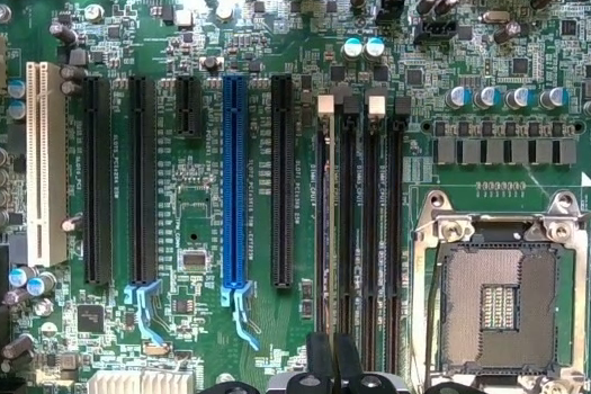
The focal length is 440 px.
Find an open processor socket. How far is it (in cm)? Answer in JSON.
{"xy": [498, 307], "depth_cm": 19.6}
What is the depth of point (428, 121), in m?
0.196
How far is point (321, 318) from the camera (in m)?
0.198
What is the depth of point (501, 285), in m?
0.195
